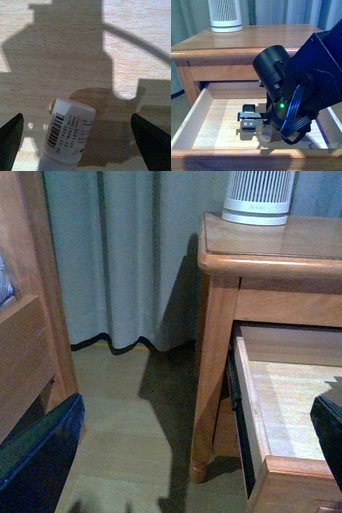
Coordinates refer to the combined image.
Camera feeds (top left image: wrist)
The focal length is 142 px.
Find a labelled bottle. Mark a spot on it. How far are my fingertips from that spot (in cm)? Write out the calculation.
Where the fingertips would meet: pixel (75, 118), depth ~ 10.0 cm
Labelled bottle: pixel (68, 132), depth ~ 8.9 cm
Forward = object depth - fingertip depth = 8.9 - 10.0 = -1.1 cm
Right of the fingertips ~ -0.6 cm
Down from the fingertips ~ 0.6 cm
Distance = sqrt(forward**2 + right**2 + down**2) = sqrt((-1.1)**2 + (-0.6)**2 + 0.6**2) = 1.4 cm
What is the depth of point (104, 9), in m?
0.118
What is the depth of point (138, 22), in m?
0.114
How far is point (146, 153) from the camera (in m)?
0.085
